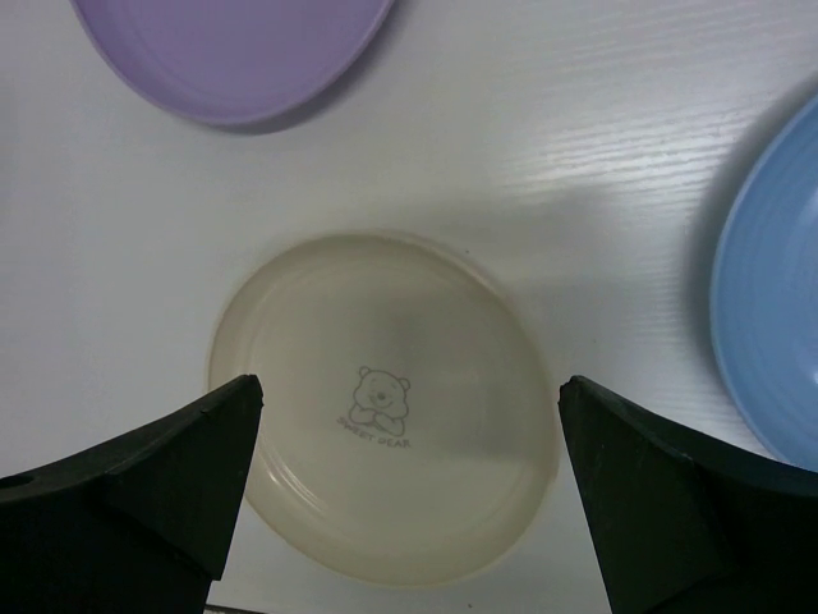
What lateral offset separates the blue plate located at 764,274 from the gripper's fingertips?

5.9 inches to the right

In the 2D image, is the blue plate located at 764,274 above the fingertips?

yes

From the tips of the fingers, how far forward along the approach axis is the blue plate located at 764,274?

2.6 inches

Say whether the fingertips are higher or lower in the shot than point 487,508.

higher

